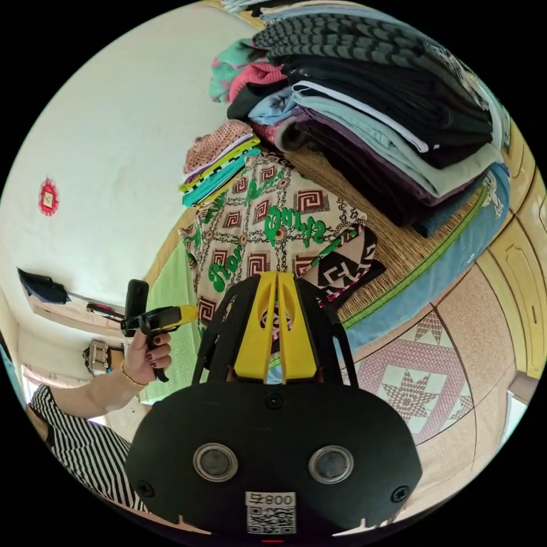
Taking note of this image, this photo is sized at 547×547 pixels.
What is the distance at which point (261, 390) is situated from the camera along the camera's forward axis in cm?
4.7

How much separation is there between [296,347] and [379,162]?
0.24 m

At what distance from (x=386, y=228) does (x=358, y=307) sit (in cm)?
13.0

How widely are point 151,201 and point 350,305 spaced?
1.13m

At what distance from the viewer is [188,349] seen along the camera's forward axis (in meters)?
0.49

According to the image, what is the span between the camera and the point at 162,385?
598mm

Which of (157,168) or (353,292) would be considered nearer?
(353,292)

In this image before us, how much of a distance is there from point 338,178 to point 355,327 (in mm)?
286

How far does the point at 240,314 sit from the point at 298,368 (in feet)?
0.13

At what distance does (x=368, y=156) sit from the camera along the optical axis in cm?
16.4

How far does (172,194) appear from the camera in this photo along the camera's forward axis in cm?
77.6

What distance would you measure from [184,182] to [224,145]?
0.18m

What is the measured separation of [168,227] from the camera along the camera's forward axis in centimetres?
93.3

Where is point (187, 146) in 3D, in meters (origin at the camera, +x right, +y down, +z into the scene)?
(-0.459, -0.682, 0.589)

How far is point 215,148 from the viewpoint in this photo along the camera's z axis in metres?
0.41

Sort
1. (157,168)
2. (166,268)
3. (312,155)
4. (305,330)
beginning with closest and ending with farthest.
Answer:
(305,330) → (312,155) → (157,168) → (166,268)

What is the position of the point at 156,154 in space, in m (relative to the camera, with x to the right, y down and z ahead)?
(-0.619, -0.638, 0.539)

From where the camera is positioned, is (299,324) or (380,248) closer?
(299,324)

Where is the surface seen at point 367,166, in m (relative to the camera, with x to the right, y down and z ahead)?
(0.128, -0.153, 0.167)

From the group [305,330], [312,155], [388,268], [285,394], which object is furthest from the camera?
[312,155]

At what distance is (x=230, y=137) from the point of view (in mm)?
380

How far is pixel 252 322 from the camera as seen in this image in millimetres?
79

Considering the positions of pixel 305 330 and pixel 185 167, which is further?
pixel 185 167
